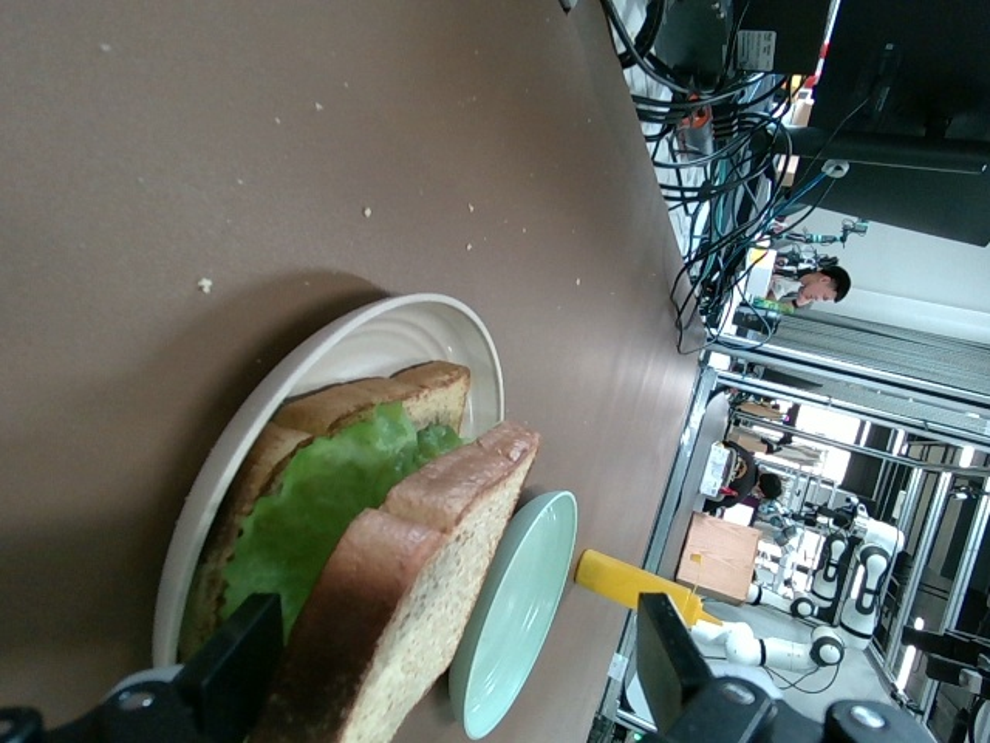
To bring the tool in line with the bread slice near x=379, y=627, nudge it left.
